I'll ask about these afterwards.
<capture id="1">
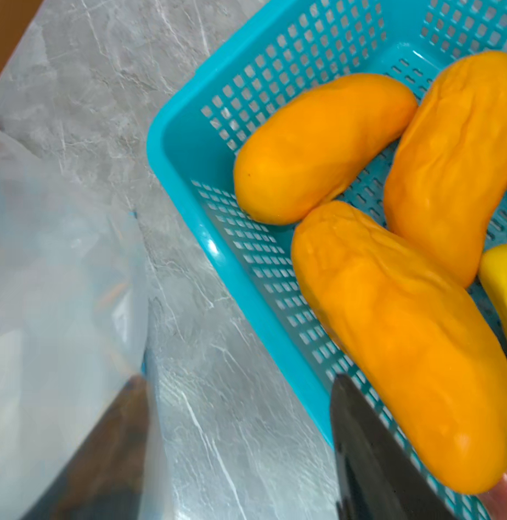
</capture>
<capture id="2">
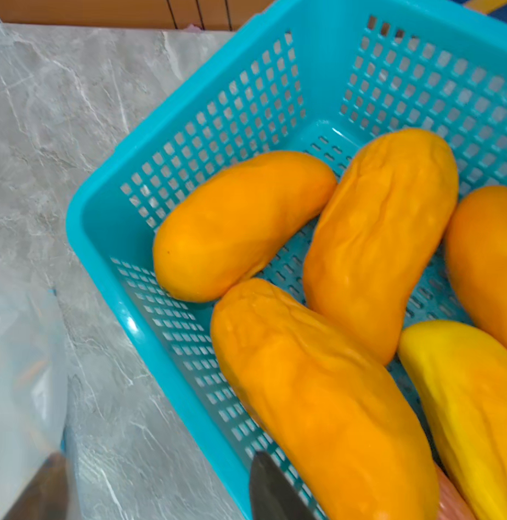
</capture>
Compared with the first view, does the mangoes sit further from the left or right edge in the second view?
right

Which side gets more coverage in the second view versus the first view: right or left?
right

